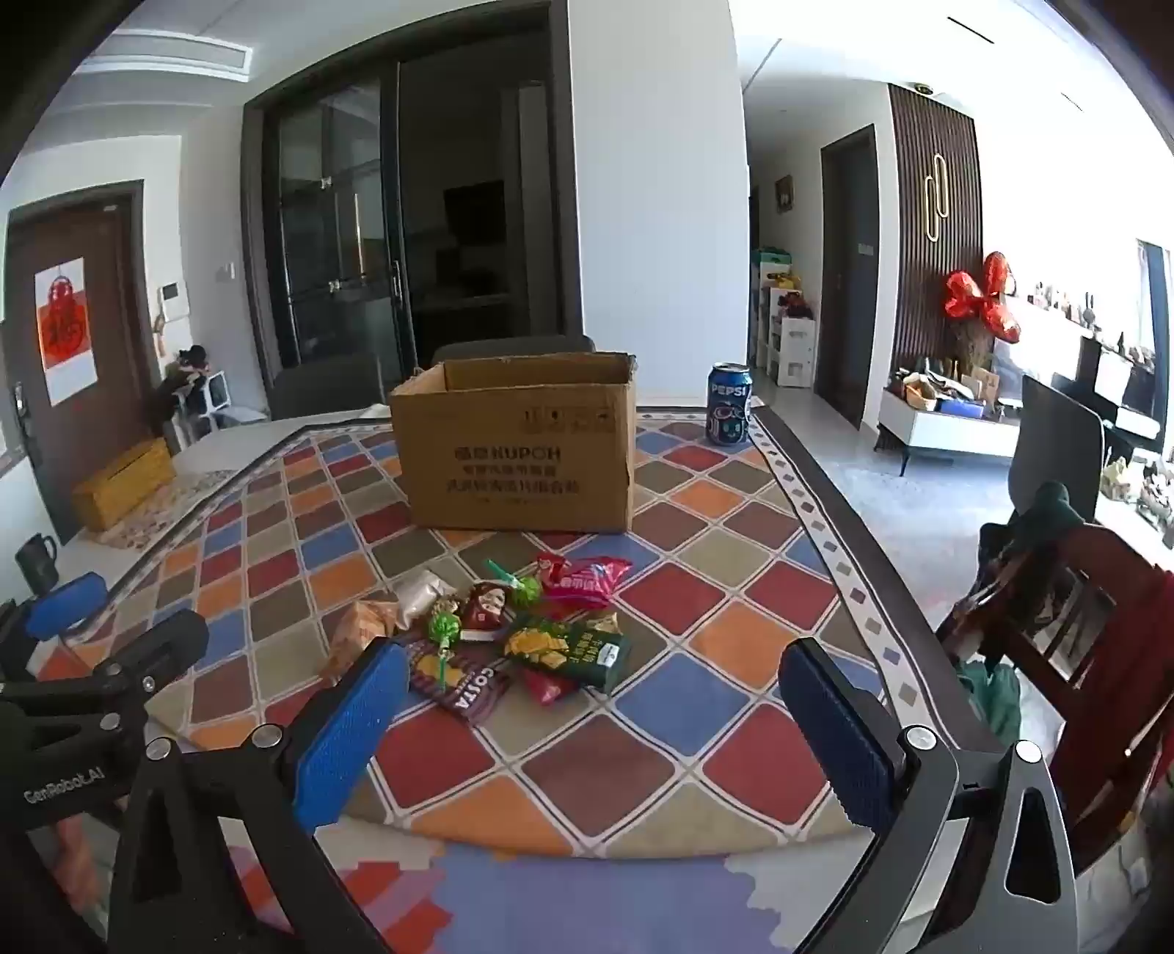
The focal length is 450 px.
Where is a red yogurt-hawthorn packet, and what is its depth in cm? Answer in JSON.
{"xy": [585, 584], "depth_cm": 34.2}
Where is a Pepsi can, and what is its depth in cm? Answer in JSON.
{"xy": [727, 409], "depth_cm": 59.4}
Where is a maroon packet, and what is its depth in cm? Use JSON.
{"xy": [470, 690], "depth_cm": 27.7}
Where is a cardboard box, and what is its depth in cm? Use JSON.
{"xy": [503, 442], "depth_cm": 39.7}
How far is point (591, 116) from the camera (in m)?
1.11
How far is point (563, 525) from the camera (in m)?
0.44
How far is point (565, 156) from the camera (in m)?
1.20
